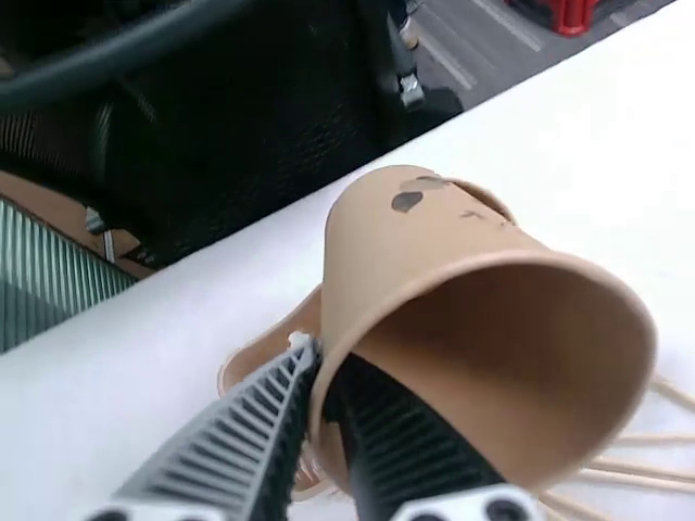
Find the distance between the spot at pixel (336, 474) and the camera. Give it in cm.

about 12.4 cm

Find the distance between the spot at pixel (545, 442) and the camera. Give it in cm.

about 13.7 cm

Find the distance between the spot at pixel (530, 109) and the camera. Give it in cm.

about 44.4 cm

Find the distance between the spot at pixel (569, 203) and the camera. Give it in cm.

about 39.2 cm

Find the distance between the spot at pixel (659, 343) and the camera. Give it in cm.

about 32.7 cm

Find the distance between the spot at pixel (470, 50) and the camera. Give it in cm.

about 137.7 cm

